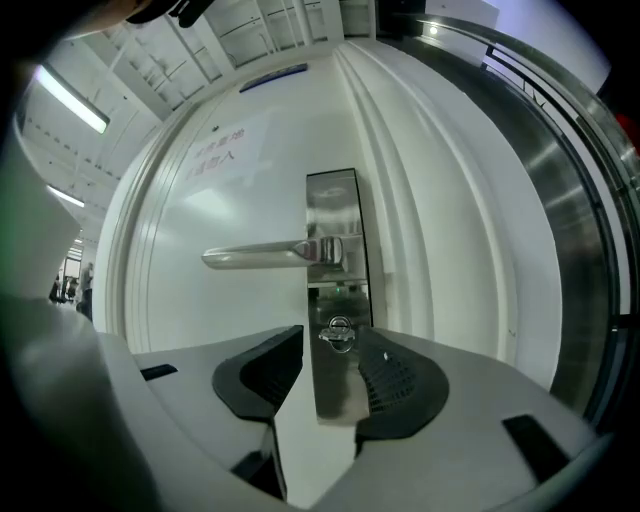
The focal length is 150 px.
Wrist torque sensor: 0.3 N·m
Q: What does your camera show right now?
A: Your gripper with black fingertips is in front of a white door that has a shiny metal lever handle and lock plate, with a lit ceiling at the upper left.
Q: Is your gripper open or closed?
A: Open
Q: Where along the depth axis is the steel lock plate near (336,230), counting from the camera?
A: ~16.8 centimetres.
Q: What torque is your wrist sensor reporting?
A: 0.3 N·m
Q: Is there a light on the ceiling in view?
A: Yes
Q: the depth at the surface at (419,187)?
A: ~12.9 centimetres.
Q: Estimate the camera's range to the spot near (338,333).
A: ~14.2 centimetres.
